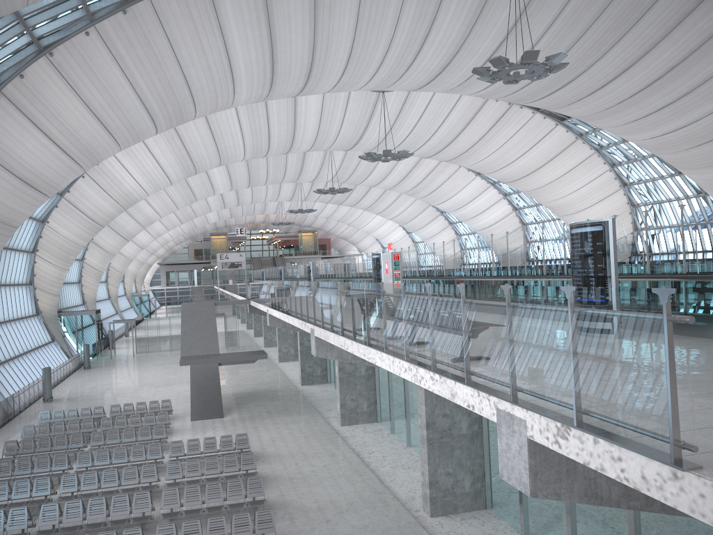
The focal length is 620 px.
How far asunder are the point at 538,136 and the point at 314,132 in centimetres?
1833

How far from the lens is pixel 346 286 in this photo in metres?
11.5

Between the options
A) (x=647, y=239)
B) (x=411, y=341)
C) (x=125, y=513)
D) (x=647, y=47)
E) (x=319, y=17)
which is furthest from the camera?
(x=647, y=47)

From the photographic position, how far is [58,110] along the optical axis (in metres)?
25.9

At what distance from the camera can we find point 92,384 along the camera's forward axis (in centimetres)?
3855

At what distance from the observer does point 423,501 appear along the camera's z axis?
16.1 m

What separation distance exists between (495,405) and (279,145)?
45483 millimetres

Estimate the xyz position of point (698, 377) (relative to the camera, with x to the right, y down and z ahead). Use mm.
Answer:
(3490, 1118, 6296)

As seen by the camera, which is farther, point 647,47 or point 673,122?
point 673,122

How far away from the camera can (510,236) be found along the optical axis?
18.0m

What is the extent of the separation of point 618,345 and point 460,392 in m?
2.77

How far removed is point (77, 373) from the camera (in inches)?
1723

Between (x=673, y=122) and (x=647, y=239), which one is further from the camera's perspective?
(x=673, y=122)

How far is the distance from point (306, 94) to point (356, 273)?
10.7 m

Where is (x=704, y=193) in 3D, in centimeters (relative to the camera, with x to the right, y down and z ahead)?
(2617, -557, 4637)

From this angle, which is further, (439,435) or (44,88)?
(44,88)

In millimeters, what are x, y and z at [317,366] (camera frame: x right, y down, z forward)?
(-2205, 5661, 35230)

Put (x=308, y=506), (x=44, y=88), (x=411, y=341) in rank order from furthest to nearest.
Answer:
(x=44, y=88) → (x=308, y=506) → (x=411, y=341)

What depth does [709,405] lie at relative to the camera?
509 centimetres

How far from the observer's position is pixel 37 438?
24.3 meters

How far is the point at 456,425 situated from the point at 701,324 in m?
7.71

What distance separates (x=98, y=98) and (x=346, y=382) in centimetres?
1607

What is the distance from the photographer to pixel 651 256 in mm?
12491
